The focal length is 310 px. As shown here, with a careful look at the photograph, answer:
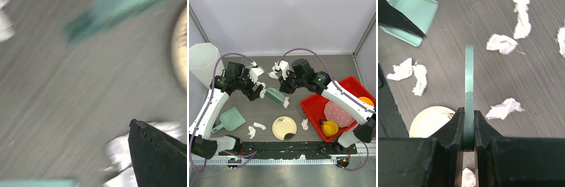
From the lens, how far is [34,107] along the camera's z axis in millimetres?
370

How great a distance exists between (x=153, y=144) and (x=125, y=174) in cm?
28.4

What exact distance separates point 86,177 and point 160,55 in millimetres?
175

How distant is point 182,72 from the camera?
0.366 metres

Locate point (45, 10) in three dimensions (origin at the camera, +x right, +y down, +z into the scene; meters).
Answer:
(-0.056, -0.097, 0.352)

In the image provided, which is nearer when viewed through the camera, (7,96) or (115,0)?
(115,0)

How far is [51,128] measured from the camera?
376 mm

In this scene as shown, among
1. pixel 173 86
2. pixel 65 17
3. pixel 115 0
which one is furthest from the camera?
pixel 173 86

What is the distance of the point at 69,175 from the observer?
38.8 cm

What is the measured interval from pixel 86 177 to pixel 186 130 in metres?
0.135

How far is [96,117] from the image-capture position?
0.380 meters

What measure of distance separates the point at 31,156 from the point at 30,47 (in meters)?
0.137

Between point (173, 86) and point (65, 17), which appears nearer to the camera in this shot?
point (65, 17)

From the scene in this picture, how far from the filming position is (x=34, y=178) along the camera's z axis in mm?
384

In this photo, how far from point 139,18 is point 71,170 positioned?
203 mm

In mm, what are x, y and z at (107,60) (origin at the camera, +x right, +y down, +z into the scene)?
(15, -39, 369)

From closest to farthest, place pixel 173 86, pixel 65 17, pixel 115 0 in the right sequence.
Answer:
pixel 115 0
pixel 65 17
pixel 173 86

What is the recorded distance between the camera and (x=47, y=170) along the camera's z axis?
384 mm

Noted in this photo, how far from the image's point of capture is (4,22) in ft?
1.130

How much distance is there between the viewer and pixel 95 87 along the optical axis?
373 mm

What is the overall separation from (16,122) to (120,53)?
15.1 cm

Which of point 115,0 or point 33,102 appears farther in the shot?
point 33,102

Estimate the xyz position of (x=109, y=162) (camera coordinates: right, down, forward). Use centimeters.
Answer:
(1.9, 8.6, 39.1)
